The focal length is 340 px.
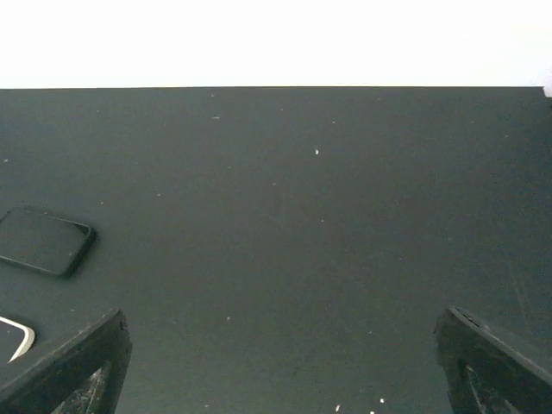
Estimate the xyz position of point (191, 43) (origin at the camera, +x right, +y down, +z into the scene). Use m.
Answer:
(-0.128, -0.259, 0.528)

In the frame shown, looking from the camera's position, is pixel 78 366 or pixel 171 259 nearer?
pixel 78 366

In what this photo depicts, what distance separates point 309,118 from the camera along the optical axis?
1.665 ft

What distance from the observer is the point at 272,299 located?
36.5 centimetres

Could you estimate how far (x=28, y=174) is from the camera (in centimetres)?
53.2

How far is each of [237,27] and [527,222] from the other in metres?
0.453

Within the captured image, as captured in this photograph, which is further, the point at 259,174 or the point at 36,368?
the point at 259,174

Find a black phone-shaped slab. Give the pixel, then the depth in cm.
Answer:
(43, 241), 44.0 cm

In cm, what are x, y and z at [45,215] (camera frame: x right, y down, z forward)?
(-31.6, 1.0, 46.5)

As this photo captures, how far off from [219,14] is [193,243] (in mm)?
328

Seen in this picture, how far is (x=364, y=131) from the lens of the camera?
1.566 ft

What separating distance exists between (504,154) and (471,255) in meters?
0.156

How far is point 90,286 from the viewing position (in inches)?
16.00

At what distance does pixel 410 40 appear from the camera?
1.514 ft

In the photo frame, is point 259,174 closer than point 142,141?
Yes

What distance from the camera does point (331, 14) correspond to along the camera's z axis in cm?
45.1

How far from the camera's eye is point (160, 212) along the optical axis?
45.2 centimetres
